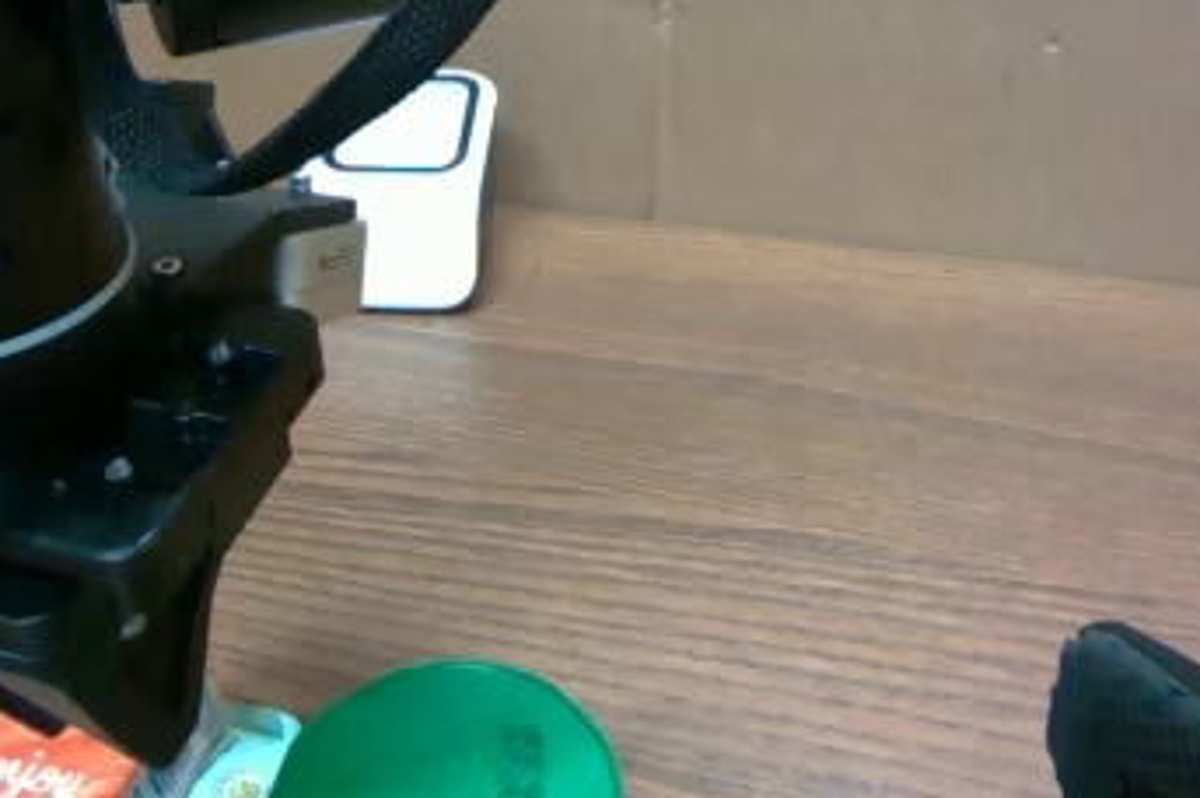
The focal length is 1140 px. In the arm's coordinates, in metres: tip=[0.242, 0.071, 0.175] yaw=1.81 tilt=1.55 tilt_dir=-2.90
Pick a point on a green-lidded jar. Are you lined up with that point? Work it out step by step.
Green-lidded jar: pixel (449, 789)
Going straight down, the gripper lands: below the picture
Gap right in the picture ≈ -0.014 m
Gap up in the picture ≈ 0.073 m
Picture right, in the arm's axes = (cos(yaw), sin(yaw)) = (cos(1.81), sin(1.81)) = (-0.237, 0.972)
Picture up, in the arm's axes = (-sin(yaw), cos(yaw)) = (-0.972, -0.237)
Move = gap right × picture right + gap up × picture up = -0.014 × (-0.237, 0.972) + 0.073 × (-0.972, -0.237) = (-0.068, -0.031) m
New position = tip + move = (0.242, 0.071) + (-0.068, -0.031) = (0.174, 0.040) m
Length of the move = √((-0.068)² + (-0.031)²) = 0.075 m
Lined up (within 0.02 m)? 0.075 ≥ 0.02, so no
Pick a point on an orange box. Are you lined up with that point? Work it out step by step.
Orange box: pixel (47, 785)
Going straight down, the gripper lands: below the picture
Gap right in the picture ≈ -0.107 m
Gap up in the picture ≈ 0.103 m
Picture right, in the arm's axes = (cos(yaw), sin(yaw)) = (cos(1.81), sin(1.81)) = (-0.237, 0.972)
Picture up, in the arm's axes = (-sin(yaw), cos(yaw)) = (-0.972, -0.237)
Move = gap right × picture right + gap up × picture up = -0.107 × (-0.237, 0.972) + 0.103 × (-0.972, -0.237) = (-0.075, -0.128) m
New position = tip + move = (0.242, 0.071) + (-0.075, -0.128) = (0.167, -0.057) m
Length of the move = √((-0.075)² + (-0.128)²) = 0.148 m
Lined up (within 0.02 m)? 0.148 ≥ 0.02, so no
